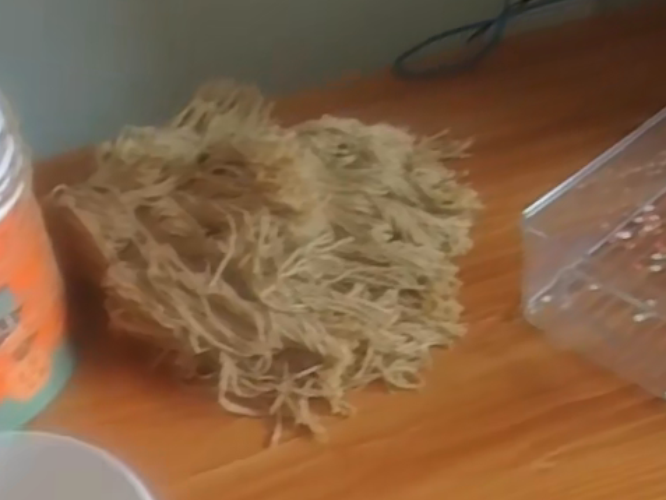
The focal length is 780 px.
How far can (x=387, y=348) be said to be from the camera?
452 millimetres

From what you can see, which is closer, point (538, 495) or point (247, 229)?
point (538, 495)

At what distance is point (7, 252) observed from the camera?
42.6 centimetres

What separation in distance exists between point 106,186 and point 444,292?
0.738ft

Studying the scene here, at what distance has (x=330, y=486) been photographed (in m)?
0.405

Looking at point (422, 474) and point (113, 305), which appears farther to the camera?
point (113, 305)

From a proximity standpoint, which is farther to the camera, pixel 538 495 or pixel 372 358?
pixel 372 358

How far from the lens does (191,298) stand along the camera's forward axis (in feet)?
1.447

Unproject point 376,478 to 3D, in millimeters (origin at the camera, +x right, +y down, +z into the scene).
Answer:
(23, 120, 408)

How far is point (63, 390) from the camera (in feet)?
1.589

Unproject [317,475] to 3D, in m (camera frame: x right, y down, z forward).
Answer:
(-0.008, 0.119, 0.411)

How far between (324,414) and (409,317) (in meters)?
0.075

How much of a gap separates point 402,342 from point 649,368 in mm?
137

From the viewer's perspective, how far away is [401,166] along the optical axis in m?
0.545

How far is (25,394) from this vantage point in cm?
46.3

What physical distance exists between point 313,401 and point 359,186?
0.146 metres

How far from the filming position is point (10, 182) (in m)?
0.419

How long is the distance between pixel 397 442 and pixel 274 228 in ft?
0.471

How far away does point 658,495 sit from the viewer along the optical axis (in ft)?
1.229

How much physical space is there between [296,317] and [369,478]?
96mm

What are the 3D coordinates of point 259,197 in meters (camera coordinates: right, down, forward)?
(-0.044, -0.031, 0.461)
